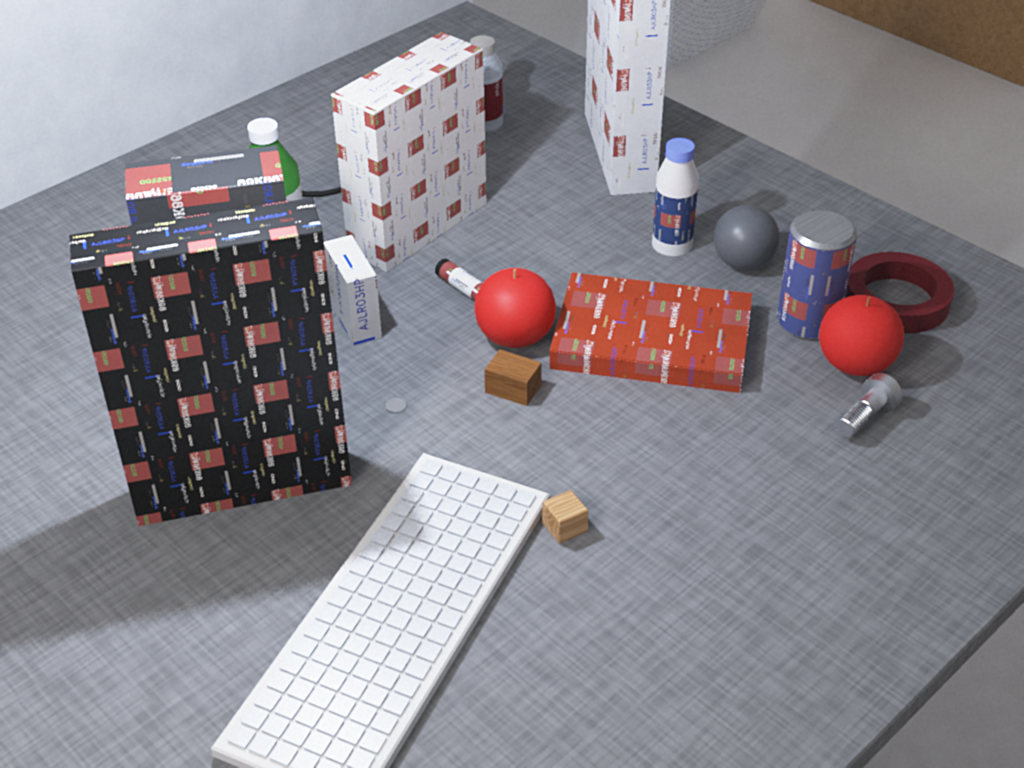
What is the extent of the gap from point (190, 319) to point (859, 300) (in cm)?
65.7

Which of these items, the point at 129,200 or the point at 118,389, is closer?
the point at 118,389

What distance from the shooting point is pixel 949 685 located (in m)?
1.929

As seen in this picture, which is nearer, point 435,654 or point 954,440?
point 435,654

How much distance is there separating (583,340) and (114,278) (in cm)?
50.9

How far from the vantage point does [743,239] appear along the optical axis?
1.530 meters

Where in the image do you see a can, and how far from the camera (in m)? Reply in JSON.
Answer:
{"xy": [815, 270], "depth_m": 1.427}

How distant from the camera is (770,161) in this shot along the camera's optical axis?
1.744 m

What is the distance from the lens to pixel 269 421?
1.258 m

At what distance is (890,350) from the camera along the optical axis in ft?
4.603

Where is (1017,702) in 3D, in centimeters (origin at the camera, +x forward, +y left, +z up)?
(190.8, -67.3, -42.4)

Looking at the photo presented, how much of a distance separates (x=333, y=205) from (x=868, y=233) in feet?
2.028

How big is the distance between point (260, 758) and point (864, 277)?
2.703 ft

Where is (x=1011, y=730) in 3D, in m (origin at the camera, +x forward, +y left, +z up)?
(1.875, -0.654, -0.454)

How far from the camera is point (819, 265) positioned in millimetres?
1422

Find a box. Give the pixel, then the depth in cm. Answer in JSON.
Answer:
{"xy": [353, 290], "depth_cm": 144.2}

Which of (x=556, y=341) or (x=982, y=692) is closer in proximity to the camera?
(x=556, y=341)

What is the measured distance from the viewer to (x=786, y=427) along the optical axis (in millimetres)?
1390

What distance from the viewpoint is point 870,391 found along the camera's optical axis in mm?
1389
